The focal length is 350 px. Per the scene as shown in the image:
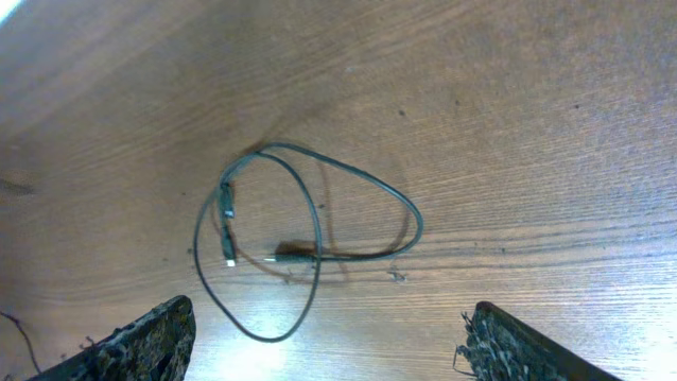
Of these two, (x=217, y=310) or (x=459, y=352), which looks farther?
(x=217, y=310)

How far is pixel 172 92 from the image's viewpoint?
35.9cm

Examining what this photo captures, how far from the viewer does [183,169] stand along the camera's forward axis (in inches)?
14.56

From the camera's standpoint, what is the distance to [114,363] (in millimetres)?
61

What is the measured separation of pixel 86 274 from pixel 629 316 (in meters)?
0.618

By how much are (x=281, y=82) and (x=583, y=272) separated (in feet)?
0.870

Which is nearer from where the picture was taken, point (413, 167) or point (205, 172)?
point (413, 167)

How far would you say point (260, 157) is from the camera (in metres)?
0.321

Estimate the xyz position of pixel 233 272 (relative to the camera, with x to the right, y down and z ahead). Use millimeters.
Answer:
(-110, 86, 360)

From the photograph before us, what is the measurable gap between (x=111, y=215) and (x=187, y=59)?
239 mm

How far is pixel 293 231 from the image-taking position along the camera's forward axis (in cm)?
31.8

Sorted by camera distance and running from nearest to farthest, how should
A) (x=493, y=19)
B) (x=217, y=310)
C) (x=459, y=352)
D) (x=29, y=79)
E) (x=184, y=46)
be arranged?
(x=493, y=19)
(x=459, y=352)
(x=184, y=46)
(x=217, y=310)
(x=29, y=79)

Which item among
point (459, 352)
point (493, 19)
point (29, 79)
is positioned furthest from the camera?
point (29, 79)

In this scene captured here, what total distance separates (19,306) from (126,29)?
568 mm

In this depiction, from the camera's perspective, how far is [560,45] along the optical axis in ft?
0.682

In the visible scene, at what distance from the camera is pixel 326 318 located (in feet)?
1.042

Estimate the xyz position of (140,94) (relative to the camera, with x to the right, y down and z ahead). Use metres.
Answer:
(-0.222, -0.107, 0.382)

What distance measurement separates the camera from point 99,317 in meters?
0.498

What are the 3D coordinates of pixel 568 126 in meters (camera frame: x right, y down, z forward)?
(0.142, -0.039, 0.213)

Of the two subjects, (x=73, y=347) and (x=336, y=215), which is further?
(x=73, y=347)

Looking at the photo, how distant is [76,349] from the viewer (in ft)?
1.789

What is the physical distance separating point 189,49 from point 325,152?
0.595 ft

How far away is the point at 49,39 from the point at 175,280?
1.174ft
